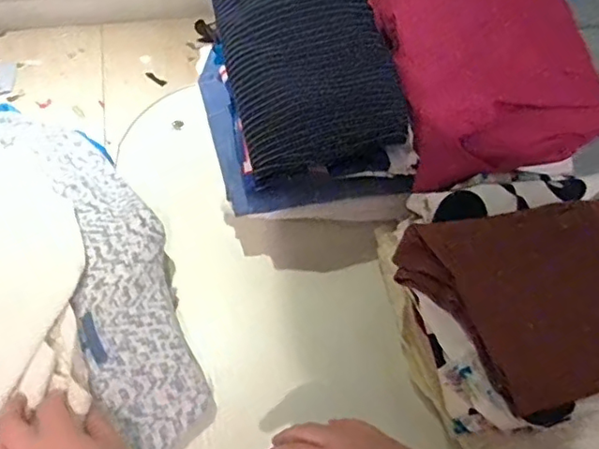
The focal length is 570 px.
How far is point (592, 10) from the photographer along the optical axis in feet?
5.777

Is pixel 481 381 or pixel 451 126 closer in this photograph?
pixel 481 381

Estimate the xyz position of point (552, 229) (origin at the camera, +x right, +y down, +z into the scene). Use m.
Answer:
(0.227, 0.004, 0.541)

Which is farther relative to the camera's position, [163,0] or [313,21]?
[163,0]

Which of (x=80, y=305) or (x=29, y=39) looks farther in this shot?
(x=29, y=39)

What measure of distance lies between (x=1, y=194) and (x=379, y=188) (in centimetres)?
40.6

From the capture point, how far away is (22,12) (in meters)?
1.524

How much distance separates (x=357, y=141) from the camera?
1.873 feet

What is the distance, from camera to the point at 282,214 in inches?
24.44

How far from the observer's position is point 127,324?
537 millimetres

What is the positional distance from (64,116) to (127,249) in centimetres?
96.1

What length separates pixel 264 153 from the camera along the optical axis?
0.577m

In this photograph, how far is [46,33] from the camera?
59.00 inches

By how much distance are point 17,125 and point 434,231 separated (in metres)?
0.484

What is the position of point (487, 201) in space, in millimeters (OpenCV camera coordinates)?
(171, -21, 544)

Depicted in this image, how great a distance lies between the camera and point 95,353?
0.520 metres

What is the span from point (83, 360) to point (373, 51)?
15.98 inches

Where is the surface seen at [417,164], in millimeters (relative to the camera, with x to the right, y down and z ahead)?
(117, -60, 587)

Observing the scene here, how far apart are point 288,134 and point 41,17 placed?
1277mm

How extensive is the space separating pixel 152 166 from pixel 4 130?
0.174 m

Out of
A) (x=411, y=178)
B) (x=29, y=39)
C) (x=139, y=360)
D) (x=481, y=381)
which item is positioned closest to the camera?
(x=481, y=381)

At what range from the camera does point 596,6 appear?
1.740 m

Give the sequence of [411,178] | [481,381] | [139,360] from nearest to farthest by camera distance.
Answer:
[481,381], [139,360], [411,178]
